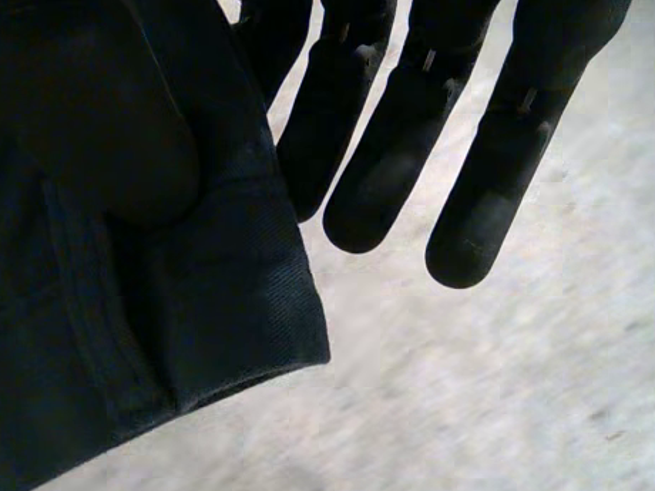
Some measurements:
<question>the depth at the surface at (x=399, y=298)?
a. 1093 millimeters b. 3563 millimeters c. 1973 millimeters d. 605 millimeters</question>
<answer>d</answer>
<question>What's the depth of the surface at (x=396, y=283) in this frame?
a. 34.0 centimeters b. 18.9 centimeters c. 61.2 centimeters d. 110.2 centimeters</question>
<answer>c</answer>
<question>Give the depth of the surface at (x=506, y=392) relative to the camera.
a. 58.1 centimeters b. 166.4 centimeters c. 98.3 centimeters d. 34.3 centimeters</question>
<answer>a</answer>
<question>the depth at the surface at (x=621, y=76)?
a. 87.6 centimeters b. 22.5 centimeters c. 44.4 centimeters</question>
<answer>a</answer>
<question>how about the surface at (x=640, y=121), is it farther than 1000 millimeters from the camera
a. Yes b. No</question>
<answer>b</answer>
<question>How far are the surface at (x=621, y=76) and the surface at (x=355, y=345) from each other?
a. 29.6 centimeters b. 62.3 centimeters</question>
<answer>b</answer>
